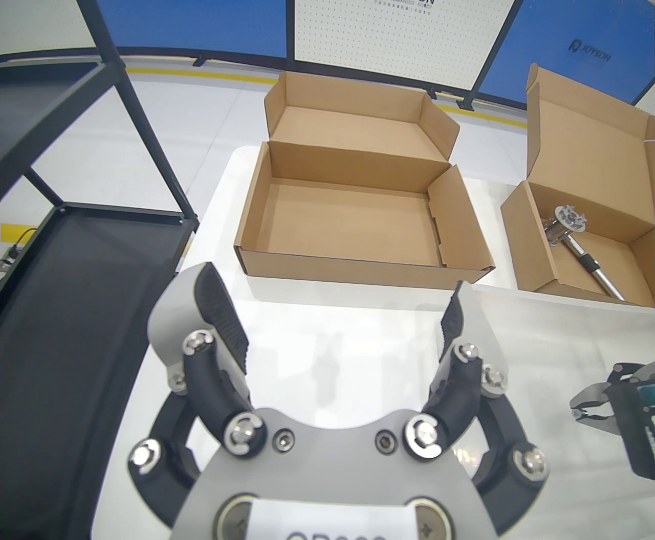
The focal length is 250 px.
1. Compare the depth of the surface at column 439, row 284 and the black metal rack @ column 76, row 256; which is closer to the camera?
surface at column 439, row 284
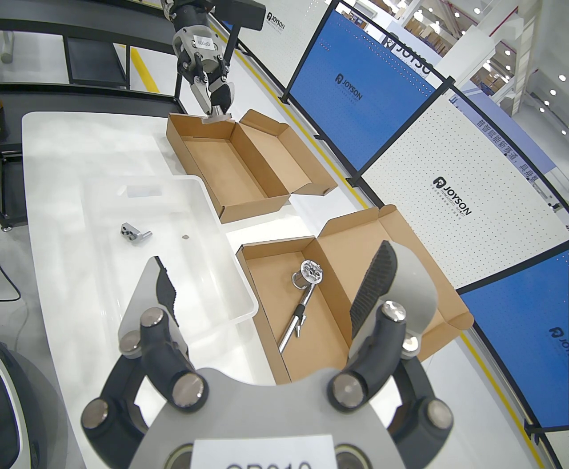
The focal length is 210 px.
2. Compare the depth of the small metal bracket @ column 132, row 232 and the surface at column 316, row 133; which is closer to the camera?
small metal bracket @ column 132, row 232
